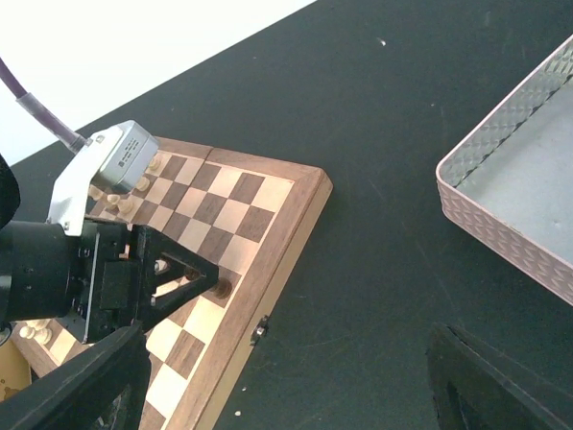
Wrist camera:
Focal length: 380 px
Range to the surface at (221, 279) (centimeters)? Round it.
It's about 31 cm away.
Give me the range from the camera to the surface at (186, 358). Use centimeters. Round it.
30 cm.
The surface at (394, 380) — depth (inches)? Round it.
Around 10 in.
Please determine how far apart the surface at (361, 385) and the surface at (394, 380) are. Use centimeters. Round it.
They're about 2 cm apart.
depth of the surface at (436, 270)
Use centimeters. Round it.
Looks like 27 cm.
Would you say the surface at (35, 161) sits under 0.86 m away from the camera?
Yes.
